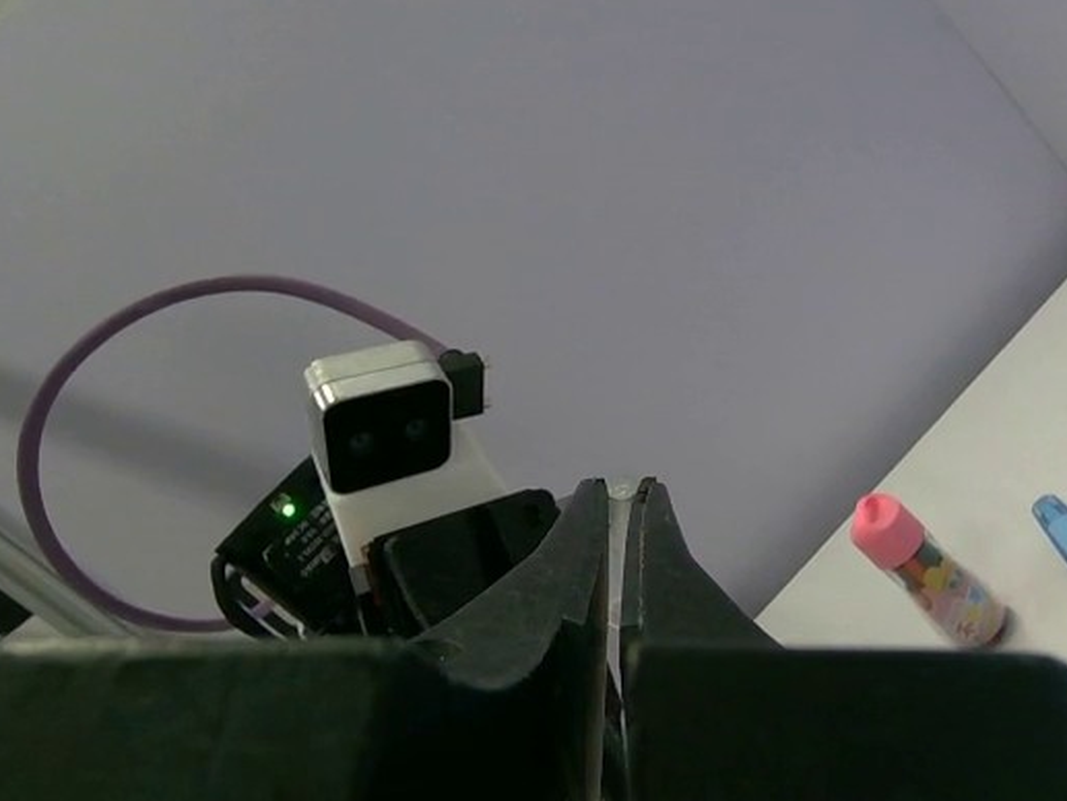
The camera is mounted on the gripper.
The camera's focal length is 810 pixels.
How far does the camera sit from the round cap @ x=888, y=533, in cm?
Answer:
Roughly 52.3 centimeters.
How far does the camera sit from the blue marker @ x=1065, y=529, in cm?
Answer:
Roughly 55.7 centimeters.
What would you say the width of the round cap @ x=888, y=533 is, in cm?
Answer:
I'd say 4.7 centimeters.
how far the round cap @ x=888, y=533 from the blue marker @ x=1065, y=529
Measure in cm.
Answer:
Just about 13.7 centimeters.
